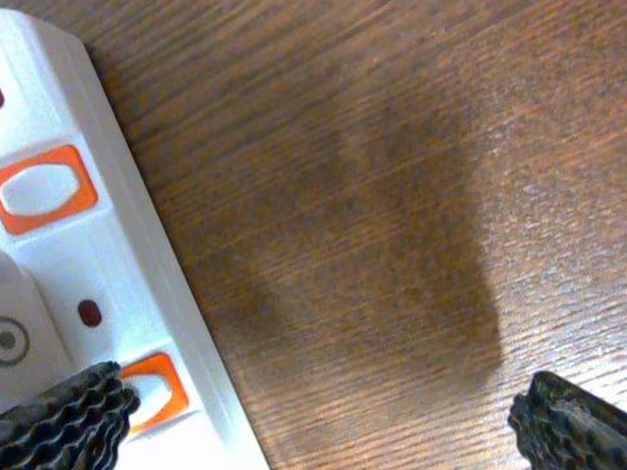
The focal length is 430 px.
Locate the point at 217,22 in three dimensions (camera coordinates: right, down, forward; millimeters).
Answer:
(-26, -57, 114)

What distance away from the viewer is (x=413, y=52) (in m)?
0.105

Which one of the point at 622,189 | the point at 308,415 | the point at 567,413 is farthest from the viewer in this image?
the point at 308,415

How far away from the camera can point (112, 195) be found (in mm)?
103

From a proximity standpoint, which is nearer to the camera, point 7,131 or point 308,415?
point 7,131

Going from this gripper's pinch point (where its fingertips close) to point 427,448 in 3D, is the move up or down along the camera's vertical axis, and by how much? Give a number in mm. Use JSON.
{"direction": "down", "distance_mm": 24}

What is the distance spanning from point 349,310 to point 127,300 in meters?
0.056

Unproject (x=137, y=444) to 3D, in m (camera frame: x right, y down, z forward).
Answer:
(-0.042, 0.050, 0.102)

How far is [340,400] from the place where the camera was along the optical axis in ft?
0.389

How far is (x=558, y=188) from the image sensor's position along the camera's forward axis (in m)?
0.101

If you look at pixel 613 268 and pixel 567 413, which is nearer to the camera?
pixel 567 413

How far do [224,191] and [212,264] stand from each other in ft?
0.069

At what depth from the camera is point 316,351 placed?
0.119m

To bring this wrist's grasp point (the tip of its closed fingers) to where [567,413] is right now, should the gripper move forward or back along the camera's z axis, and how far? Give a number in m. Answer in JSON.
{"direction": "back", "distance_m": 0.018}

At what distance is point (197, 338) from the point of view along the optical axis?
11.2 cm

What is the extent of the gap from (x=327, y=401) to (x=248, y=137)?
0.251 feet

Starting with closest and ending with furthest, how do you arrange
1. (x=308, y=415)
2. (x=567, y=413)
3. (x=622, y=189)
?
(x=567, y=413) < (x=622, y=189) < (x=308, y=415)

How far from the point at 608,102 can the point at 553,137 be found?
0.047 ft

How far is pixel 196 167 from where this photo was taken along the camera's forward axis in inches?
4.69

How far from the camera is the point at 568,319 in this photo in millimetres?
104

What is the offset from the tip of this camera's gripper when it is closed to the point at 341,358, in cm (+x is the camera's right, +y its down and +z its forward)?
(0.5, 0.0, 2.3)

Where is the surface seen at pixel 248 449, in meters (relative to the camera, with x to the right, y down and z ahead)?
(-0.017, 0.058, 0.115)

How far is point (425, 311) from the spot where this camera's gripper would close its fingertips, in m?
0.035

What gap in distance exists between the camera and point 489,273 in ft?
0.350

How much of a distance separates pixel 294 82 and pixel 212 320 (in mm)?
70

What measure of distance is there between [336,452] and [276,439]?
1.8 cm
